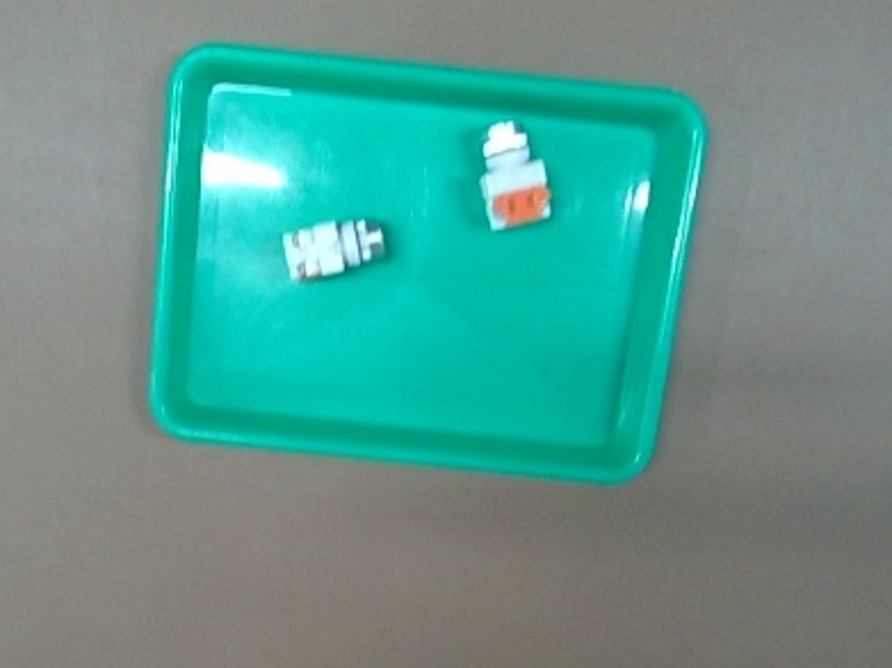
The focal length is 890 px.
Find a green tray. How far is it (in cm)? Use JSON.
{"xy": [489, 349], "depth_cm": 60.1}
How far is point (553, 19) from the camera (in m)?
0.559
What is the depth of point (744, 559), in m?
0.629
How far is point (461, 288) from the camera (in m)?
0.593
